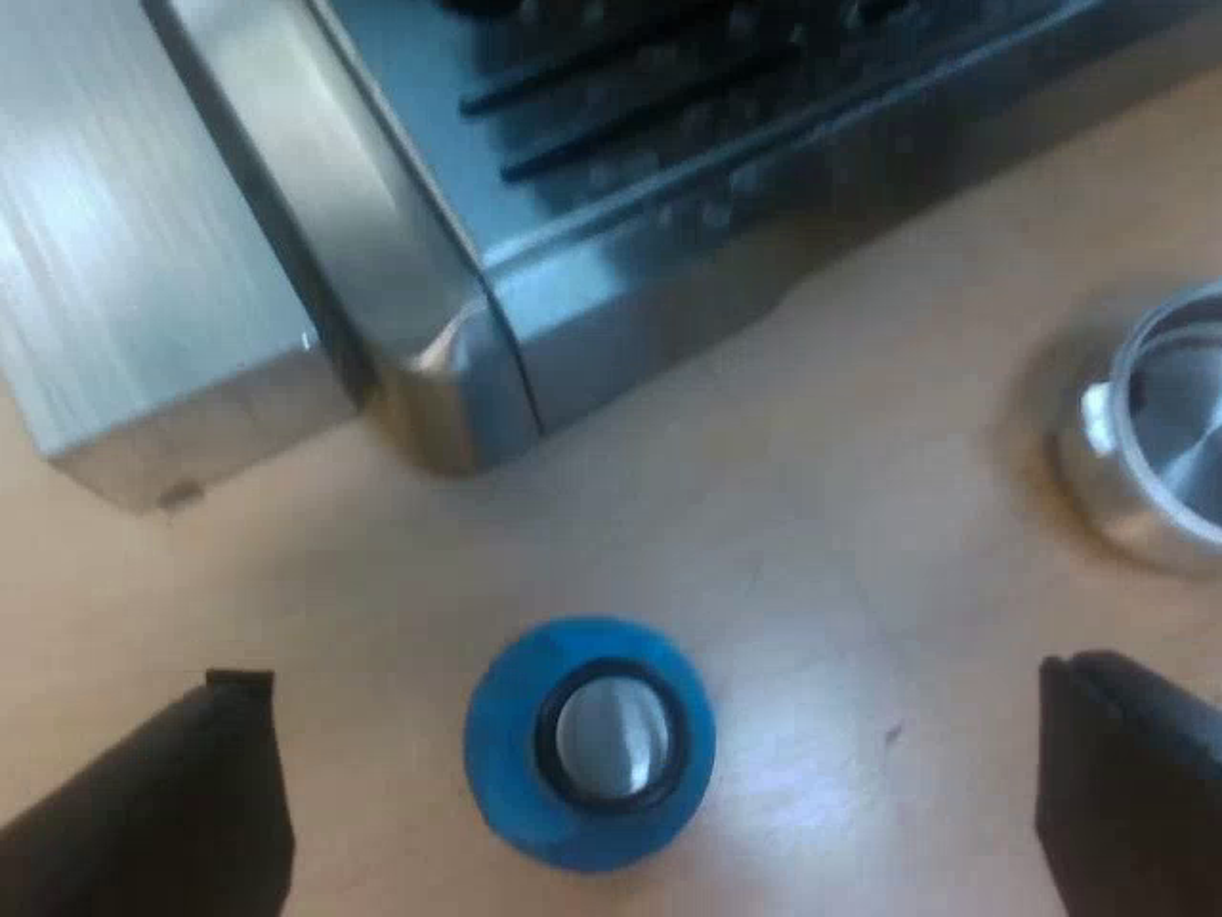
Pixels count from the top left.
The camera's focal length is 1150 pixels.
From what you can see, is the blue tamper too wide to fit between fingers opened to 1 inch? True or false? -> True.
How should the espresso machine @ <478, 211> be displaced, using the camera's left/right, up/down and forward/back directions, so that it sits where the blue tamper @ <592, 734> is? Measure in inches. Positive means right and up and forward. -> [0.8, -3.4, -1.2]
